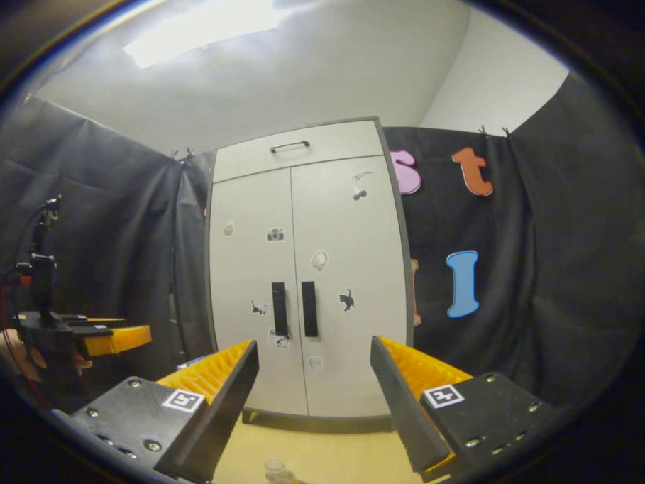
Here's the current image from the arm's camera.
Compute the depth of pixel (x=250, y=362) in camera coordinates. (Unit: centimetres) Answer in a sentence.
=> The z-distance from the camera to pixel (x=250, y=362) is 12.2cm.
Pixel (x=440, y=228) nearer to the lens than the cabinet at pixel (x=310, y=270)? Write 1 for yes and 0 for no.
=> 0
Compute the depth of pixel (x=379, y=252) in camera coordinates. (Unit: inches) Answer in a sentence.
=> Pixel (x=379, y=252) is at a depth of 20.5in.
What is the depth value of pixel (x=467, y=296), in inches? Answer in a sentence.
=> Relative to the camera, pixel (x=467, y=296) sits at a depth of 32.1in.
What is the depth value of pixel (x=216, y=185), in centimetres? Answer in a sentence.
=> Along the camera's viewing axis, pixel (x=216, y=185) is 62.3cm out.
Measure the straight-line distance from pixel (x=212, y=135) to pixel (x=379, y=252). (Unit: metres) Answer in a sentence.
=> The vector from pixel (x=212, y=135) to pixel (x=379, y=252) has a length of 2.652m.
